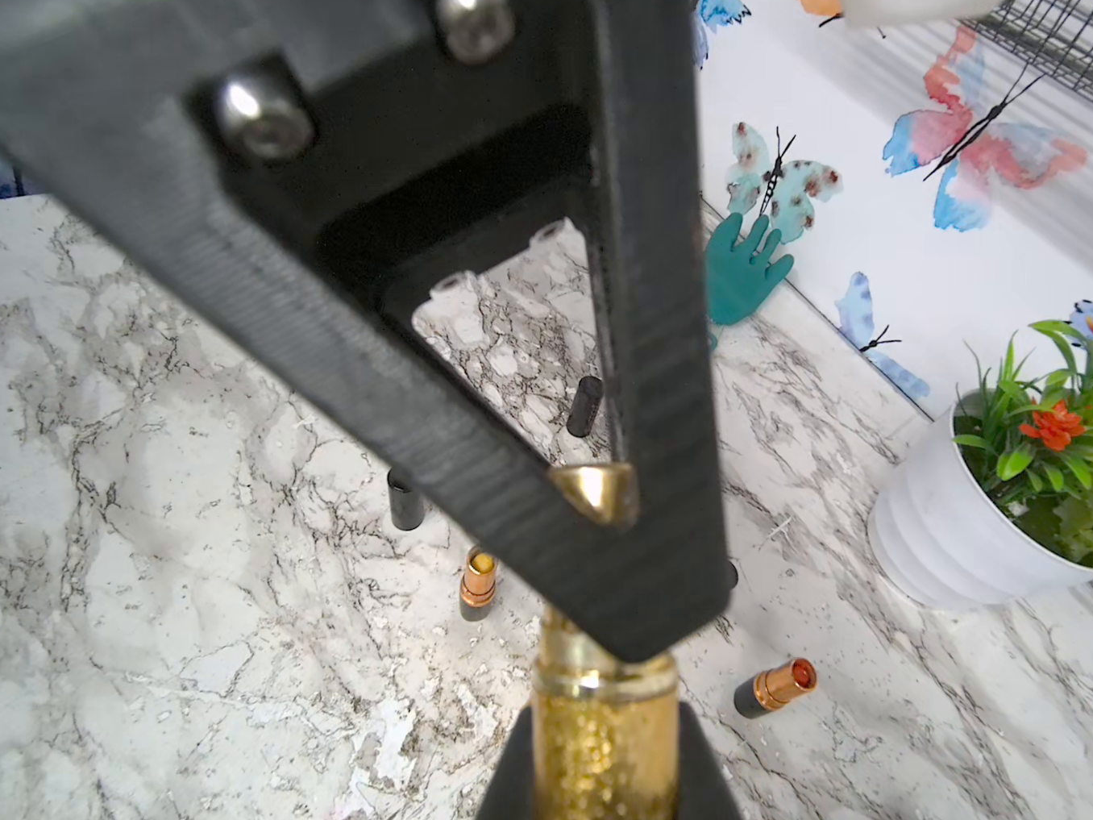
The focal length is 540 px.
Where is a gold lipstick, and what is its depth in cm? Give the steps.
Position in the image: (604, 772)
Opposite edges: (534, 762), (677, 761)
Size in pixels = √((677 - 534)² + (762 - 761)²) = 143 px
True size ≈ 1.9 cm
Distance from the camera = focal length × true size / size in pixels = 540 × 1.9 / 143 = 7.2 cm
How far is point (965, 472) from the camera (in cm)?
32.7
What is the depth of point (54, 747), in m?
0.25
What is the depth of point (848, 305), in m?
0.60
